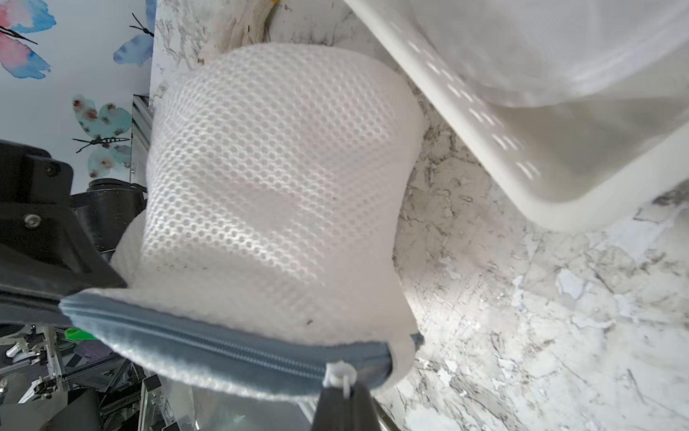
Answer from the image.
How far is the spot at (324, 210) to the spot at (1, 163)? [inches] No need to be exact. Use a full sentence.
Answer:
Measured point to point, the spot at (324, 210) and the spot at (1, 163) are 6 inches apart.
How far is the spot at (436, 85) to the spot at (324, 33)? [inches] No need to be exact. Use a full sentence.
Answer:
Measured point to point, the spot at (436, 85) and the spot at (324, 33) are 7 inches apart.
How far is the spot at (523, 319) to the spot at (385, 102)? [inches] No need to be exact. Use a full sentence.
Answer:
Measured point to point, the spot at (523, 319) and the spot at (385, 102) are 6 inches apart.
what depth is the spot at (1, 163) at
[inches] No need to be exact. Use a full sentence.
Answer:
The distance from the camera to the spot at (1, 163) is 6 inches.
How far is the spot at (324, 33) beyond the spot at (324, 210) as seen from the camera? [inches] No need to be exact. Use a full sentence.
Answer:
How much farther the spot at (324, 33) is than the spot at (324, 210) from the camera: 5 inches.
